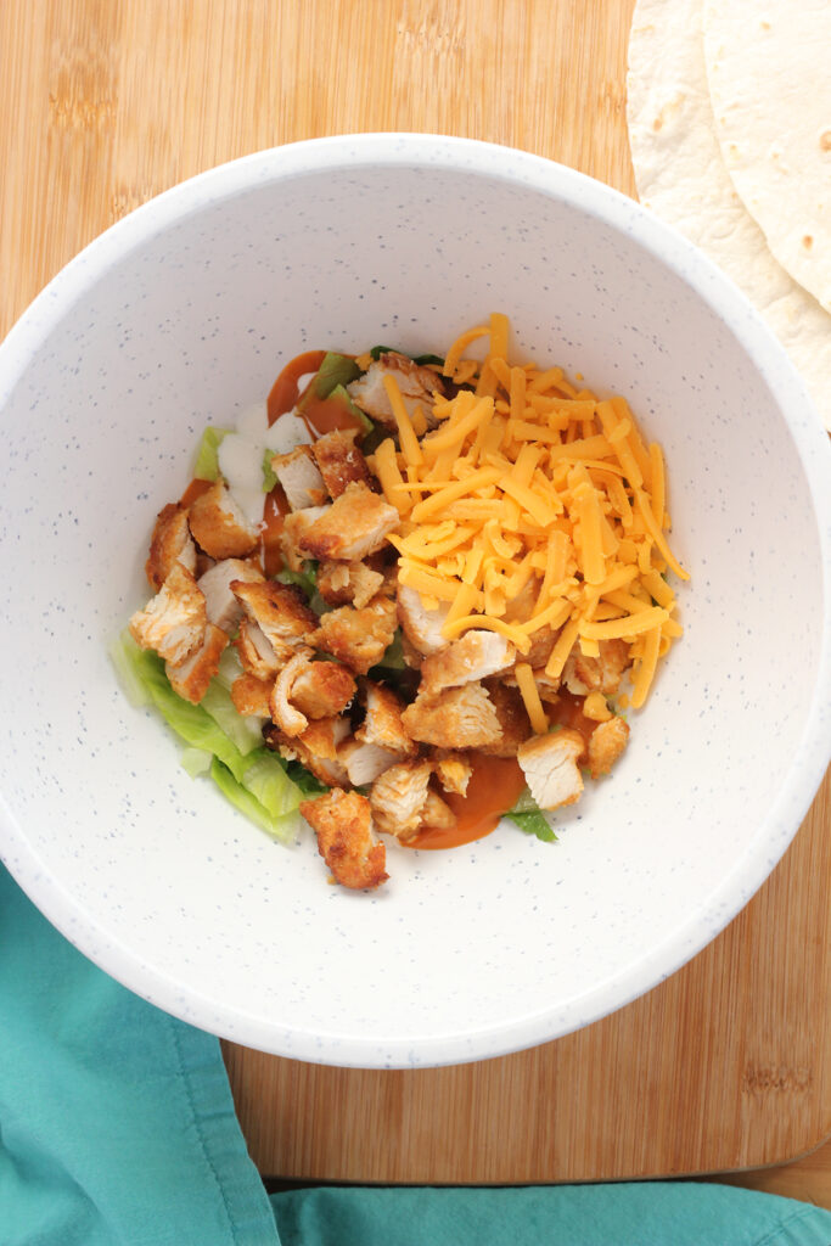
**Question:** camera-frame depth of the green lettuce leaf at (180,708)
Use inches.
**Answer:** about 19.2 in

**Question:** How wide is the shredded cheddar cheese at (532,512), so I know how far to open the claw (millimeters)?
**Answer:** about 79 mm

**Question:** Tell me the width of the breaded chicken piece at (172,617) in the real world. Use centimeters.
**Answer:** about 2.6 cm

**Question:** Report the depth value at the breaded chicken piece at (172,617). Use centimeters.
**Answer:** about 47.8 cm

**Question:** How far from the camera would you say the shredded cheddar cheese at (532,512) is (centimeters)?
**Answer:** about 46.2 cm

